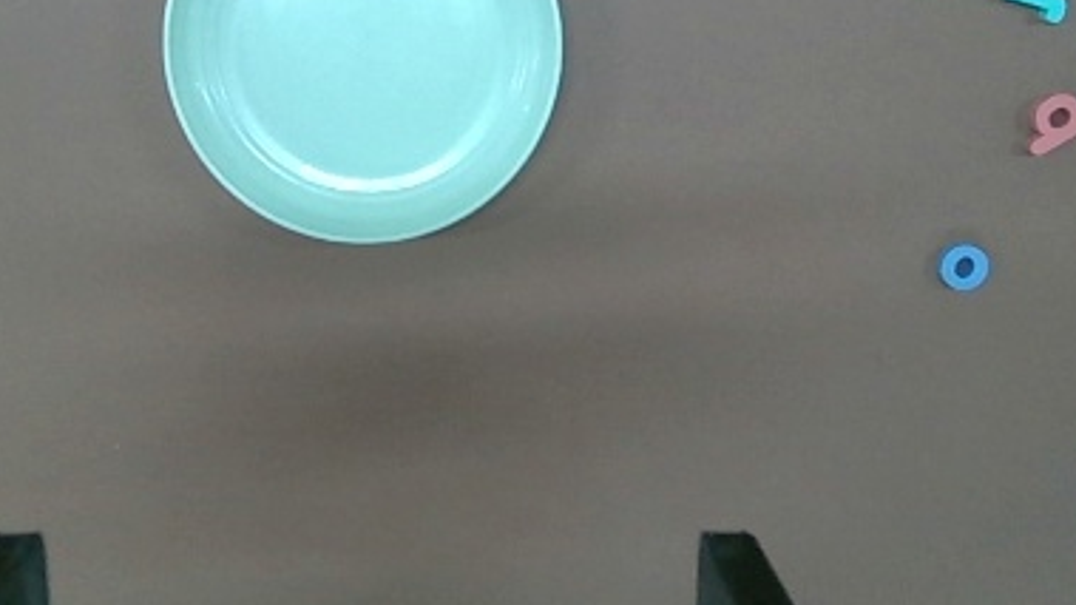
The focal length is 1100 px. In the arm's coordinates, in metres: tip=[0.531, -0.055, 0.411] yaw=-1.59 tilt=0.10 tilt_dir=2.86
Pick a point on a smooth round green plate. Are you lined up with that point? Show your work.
Smooth round green plate: pixel (364, 26)
Going straight down, the gripper lands at: (447, 113)
Gap right in the picture ≈ -0.042 m
Gap up in the picture ≈ 0.045 m
Picture right, in the arm's axes = (cos(yaw), sin(yaw)) = (cos(-1.59), sin(-1.59)) = (-0.019, -1.000)
Picture up, in the arm's axes = (-sin(yaw), cos(yaw)) = (1.000, -0.019)
Move = gap right × picture right + gap up × picture up = -0.042 × (-0.019, -1.000) + 0.045 × (1.000, -0.019) = (0.046, 0.041) m
New position = tip + move = (0.531, -0.055) + (0.046, 0.041) = (0.577, -0.014) m
Distance to move = √(0.046² + 0.041²) = 0.062 m
Lined up (within 0.02 m)? 0.062 ≥ 0.02, so no
